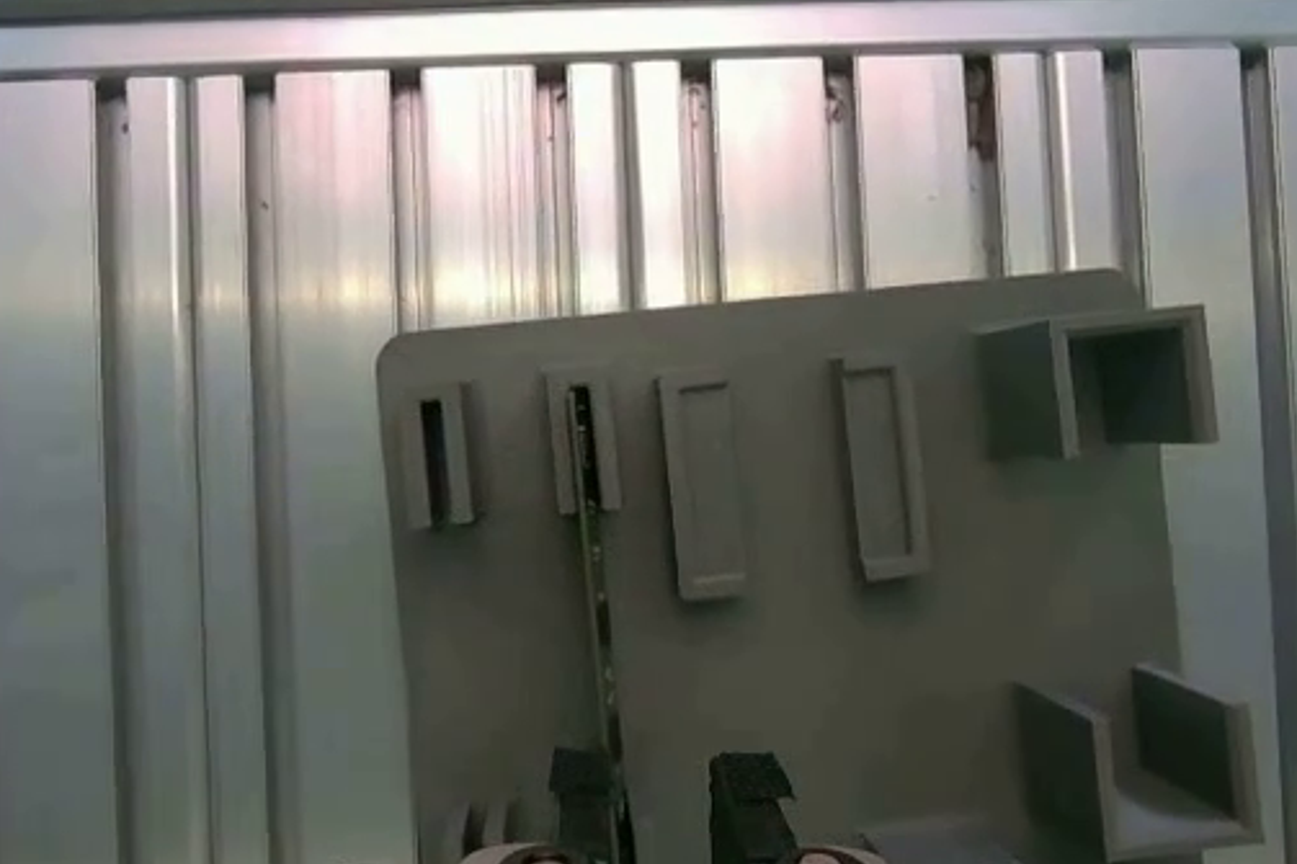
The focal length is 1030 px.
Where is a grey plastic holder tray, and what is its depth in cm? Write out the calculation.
Pixel: (885, 501)
Edges: (408, 678), (1170, 608)
Apparent size = √((1170 − 408)² + (678 − 608)²) = 765 px
Real size ≈ 20.4 cm
Distance from the camera = focal length × real size ÷ apparent size = 1030 × 20.4 ÷ 765 = 27.5 cm
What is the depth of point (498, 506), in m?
0.267
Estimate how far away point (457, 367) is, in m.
0.268
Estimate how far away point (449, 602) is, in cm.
26.7
